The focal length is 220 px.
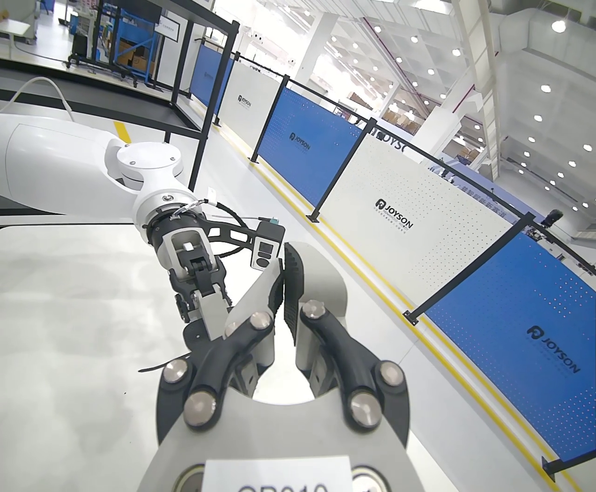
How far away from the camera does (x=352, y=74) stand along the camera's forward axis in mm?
5727

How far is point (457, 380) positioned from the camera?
1.633 m

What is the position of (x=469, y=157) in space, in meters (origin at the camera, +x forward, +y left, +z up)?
(6.425, -5.429, 2.576)

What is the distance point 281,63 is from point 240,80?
12.574 feet

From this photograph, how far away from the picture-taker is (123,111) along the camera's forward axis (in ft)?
1.977

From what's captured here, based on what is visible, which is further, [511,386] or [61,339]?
[511,386]

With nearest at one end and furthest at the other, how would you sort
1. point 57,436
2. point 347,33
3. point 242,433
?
1. point 242,433
2. point 57,436
3. point 347,33

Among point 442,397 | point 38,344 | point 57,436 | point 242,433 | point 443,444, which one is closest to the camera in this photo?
point 242,433

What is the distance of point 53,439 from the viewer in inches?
8.99

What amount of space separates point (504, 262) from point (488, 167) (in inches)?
285.21

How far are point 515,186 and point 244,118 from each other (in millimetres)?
8451

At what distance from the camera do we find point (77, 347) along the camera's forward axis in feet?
1.008

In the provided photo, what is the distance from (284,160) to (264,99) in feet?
2.254

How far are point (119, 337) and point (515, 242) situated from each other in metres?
2.099

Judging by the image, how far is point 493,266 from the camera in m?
1.512

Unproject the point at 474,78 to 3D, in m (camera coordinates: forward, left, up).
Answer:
(4.525, -4.090, 3.637)

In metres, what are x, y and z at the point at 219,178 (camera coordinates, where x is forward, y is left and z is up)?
(2.054, 0.638, 0.581)

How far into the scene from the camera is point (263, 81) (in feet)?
7.286

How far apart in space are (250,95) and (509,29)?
544.8cm

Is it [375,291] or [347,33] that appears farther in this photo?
[347,33]

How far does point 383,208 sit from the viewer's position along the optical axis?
176.8 cm

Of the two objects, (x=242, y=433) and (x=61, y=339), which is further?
(x=61, y=339)

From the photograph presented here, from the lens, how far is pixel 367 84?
6.031m
